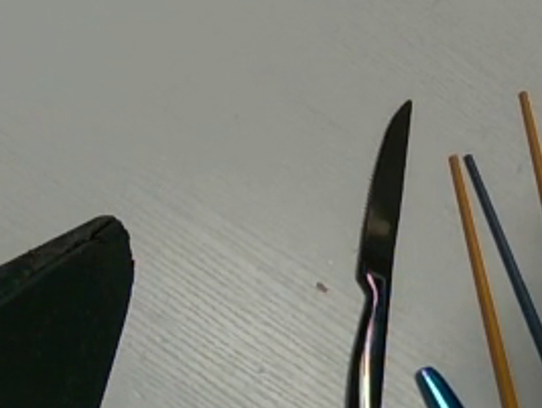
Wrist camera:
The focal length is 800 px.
[INFO] depth of pixel (x=15, y=380): 11 centimeters
[INFO] pixel (x=102, y=43) z distance from camera: 45 centimeters
[INFO] sensor-to-black knife at (x=380, y=303) distance: 43 centimeters
[INFO] pixel (x=262, y=1) camera depth: 48 centimeters
